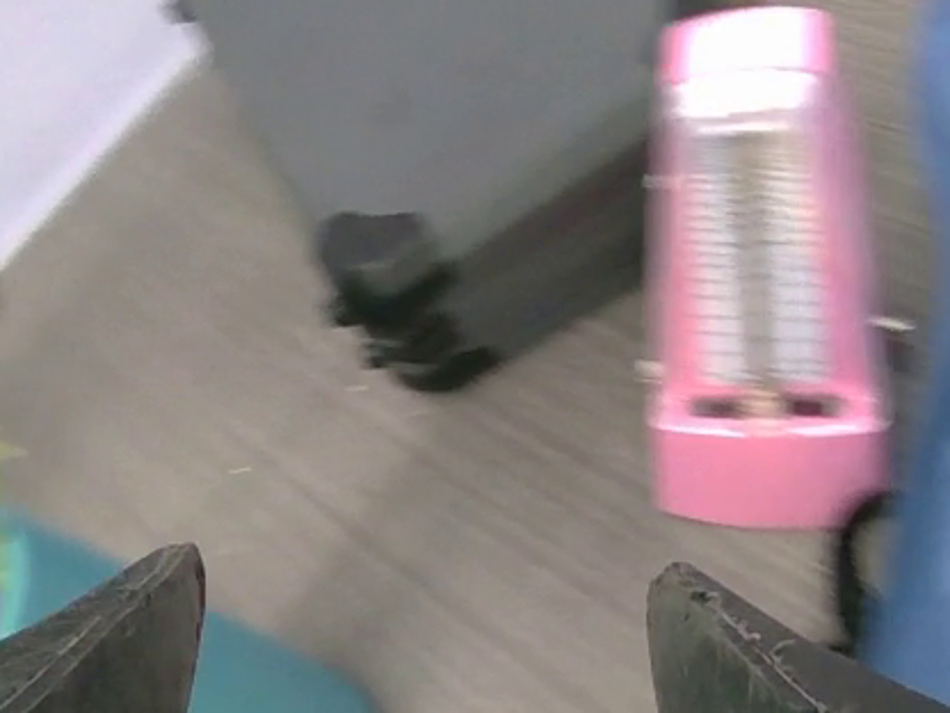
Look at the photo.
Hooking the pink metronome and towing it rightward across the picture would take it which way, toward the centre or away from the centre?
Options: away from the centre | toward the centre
away from the centre
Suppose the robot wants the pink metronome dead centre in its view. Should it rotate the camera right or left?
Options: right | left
right
